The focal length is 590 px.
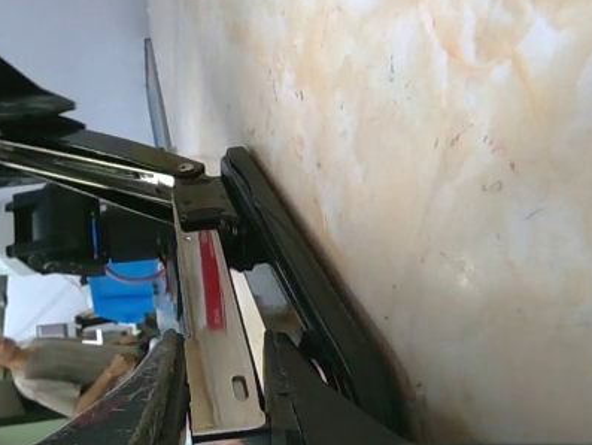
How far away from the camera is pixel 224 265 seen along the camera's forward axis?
18.9cm

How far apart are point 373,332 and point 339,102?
52 mm

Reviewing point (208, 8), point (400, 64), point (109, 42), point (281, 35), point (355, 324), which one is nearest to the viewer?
point (400, 64)

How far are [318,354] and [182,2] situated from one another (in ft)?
1.032

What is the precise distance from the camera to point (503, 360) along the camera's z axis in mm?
84

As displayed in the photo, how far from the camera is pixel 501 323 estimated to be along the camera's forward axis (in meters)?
0.084

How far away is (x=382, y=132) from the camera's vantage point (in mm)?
116

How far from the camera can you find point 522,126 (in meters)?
0.077

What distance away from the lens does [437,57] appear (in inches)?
3.73

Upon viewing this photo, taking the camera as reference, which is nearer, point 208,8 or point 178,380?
point 178,380

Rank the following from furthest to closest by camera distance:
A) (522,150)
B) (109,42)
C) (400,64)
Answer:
(109,42), (400,64), (522,150)

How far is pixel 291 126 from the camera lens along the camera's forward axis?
17.5cm

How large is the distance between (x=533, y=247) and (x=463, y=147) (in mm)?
20

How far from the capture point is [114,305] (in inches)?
42.52

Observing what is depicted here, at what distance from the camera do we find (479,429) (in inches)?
3.58

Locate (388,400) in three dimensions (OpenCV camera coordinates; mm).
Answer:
(19, 36, 117)

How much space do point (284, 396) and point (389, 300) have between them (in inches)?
1.16

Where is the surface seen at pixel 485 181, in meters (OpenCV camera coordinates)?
(0.027, -0.006, 0.085)

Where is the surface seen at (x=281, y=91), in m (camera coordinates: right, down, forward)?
(-0.005, -0.040, 0.183)

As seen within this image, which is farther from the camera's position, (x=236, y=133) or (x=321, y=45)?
(x=236, y=133)

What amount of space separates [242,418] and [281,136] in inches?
3.61

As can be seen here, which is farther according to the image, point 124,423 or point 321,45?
point 321,45
